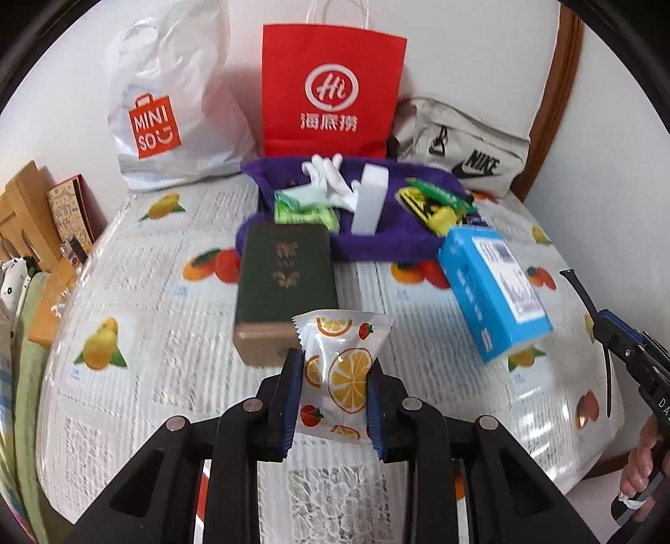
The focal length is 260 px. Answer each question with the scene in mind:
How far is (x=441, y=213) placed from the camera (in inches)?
12.37

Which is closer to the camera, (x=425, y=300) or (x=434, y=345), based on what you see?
(x=434, y=345)

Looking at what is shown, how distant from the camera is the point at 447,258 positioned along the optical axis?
0.961 ft

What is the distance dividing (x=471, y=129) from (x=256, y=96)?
42.7 centimetres

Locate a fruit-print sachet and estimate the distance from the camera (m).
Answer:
(341, 373), 0.108 m

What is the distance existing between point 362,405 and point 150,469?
0.088 metres

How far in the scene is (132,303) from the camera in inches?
9.04

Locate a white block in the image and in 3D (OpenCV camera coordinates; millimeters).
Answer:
(371, 197), at (45, -105, 274)

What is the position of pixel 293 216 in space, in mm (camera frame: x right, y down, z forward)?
(-43, -86, 289)

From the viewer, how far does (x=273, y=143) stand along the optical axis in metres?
0.399

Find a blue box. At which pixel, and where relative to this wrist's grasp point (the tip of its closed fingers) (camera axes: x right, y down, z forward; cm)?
(494,293), offset (16.6, -3.2, 9.3)

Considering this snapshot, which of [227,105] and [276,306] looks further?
[227,105]

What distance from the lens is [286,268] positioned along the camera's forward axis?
203 mm

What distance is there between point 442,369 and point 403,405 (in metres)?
0.182

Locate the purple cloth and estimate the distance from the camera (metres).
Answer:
(377, 247), 0.283 metres

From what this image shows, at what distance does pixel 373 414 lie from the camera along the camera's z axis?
3.40 inches

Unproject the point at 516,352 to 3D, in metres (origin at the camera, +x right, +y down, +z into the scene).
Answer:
(0.208, 0.069, 0.229)

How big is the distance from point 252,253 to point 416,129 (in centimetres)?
40.7

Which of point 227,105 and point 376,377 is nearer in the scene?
point 376,377

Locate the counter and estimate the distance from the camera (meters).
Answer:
(138, 335), 0.210 meters

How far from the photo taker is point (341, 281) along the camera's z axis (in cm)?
28.4

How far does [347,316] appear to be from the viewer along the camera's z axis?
0.380 ft

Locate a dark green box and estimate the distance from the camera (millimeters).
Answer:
[285,289], 192 millimeters
